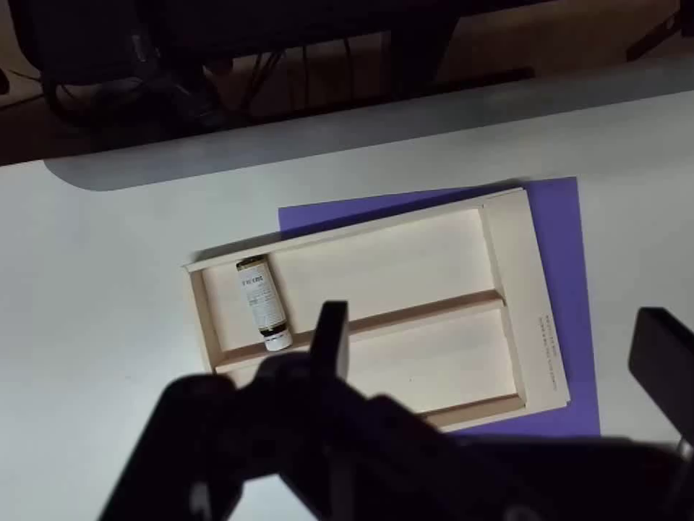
Input: From the camera's point of view, which is nearer: pixel x=674, y=339 or pixel x=19, y=359?
A) pixel x=674, y=339
B) pixel x=19, y=359
Output: A
Input: Pixel x=153, y=77 — depth?
A) 18.1 in
B) 8.8 in
C) 37.0 in
Output: A
Input: How far from the camera would you say the table located at x=687, y=216 is?
A) 17.6 in
B) 52.4 in
C) 30.4 in
D) 90.4 in
Output: A
Input: How far into the scene is the pale tray located at x=531, y=312, counting from the camera?
A) 17.5 in
B) 31.4 in
Output: A
Input: how far away is pixel x=343, y=359 from the camera in this shot
A) 22.7 in
B) 5.5 in
C) 11.1 in
D) 2.7 in
Output: B
Input: From where this photo was taken, how far away is pixel x=324, y=124?
A) 186.2 in
B) 39.1 in
C) 17.9 in
D) 85.3 in
Output: C
Input: What's the camera depth reading for pixel x=603, y=231?
A) 17.8 in
B) 31.5 in
Output: A
